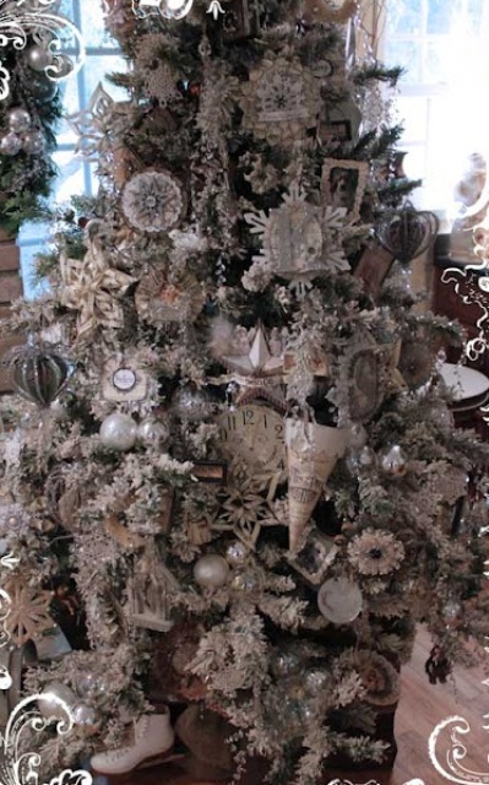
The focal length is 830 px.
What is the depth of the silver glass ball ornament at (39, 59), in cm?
207.8
